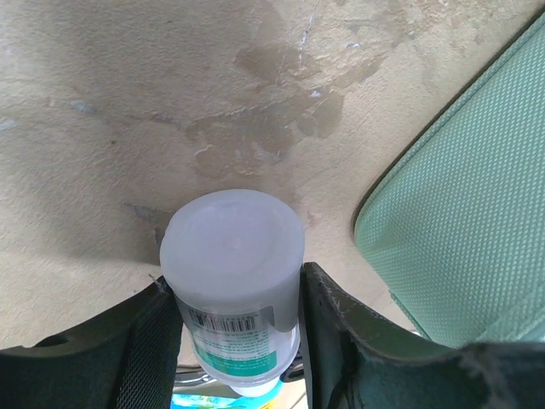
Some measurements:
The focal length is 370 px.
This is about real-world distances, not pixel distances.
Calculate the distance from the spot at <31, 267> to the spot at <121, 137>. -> 0.058 meters
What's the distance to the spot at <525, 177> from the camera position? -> 0.119 meters
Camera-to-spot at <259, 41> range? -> 0.107 meters
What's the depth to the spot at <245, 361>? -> 0.128 meters
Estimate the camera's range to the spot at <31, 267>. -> 0.123 meters
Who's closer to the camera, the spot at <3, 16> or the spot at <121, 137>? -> the spot at <3, 16>
